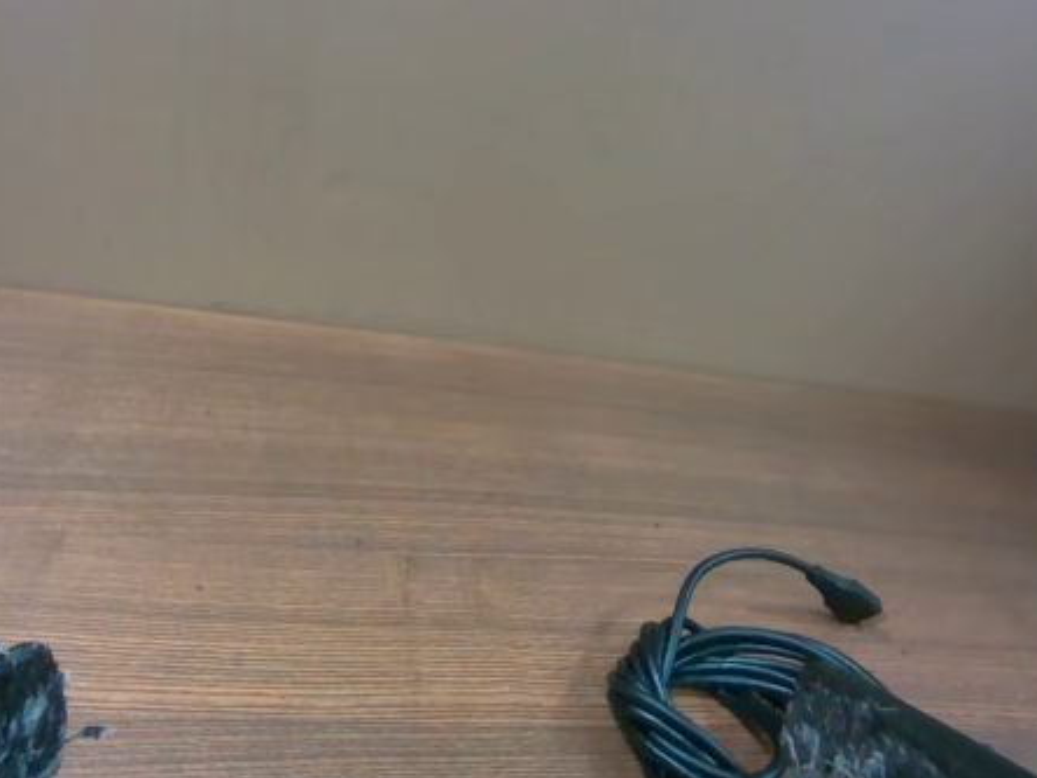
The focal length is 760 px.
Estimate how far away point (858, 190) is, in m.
0.62
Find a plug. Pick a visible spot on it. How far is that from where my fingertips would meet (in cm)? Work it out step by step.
Where the fingertips would meet: at (428, 690), depth ≈ 9.5 cm
Plug: at (851, 603), depth ≈ 40.1 cm
Forward = object depth - fingertip depth = 40.1 - 9.5 = 30.6 cm
Right of the fingertips ≈ 22.2 cm
Down from the fingertips ≈ 6.3 cm
Straight-line distance = √(forward² + right² + down²) = √(30.6² + 22.2² + 6.3²) = 38.3 cm
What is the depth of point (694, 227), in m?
0.62
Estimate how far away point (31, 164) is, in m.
0.53
